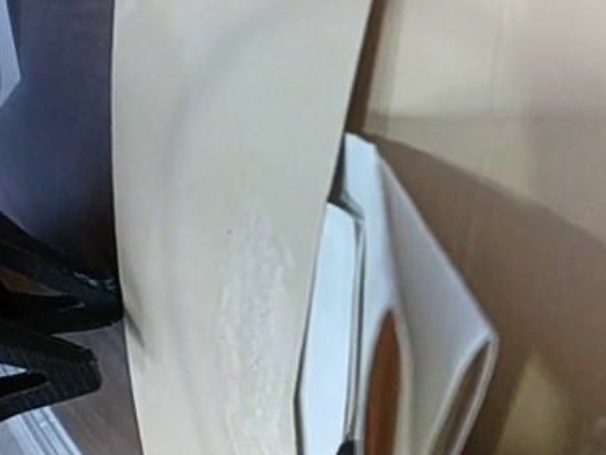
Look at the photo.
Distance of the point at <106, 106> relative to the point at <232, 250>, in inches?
Approx. 2.7 in
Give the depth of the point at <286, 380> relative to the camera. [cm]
Approx. 11.1 cm
